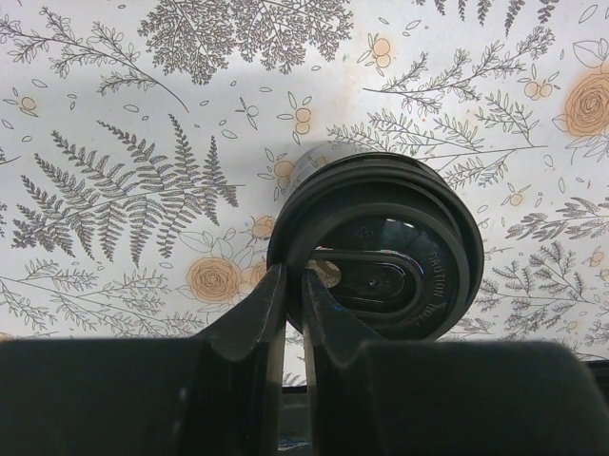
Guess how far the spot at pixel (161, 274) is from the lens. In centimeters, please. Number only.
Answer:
27.2
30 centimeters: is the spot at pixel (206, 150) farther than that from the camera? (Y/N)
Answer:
N
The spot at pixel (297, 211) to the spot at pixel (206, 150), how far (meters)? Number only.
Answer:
0.121
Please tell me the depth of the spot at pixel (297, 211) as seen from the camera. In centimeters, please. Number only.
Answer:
14.2
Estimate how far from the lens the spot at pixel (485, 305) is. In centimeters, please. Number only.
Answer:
31.2
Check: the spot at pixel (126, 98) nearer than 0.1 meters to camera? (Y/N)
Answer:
N
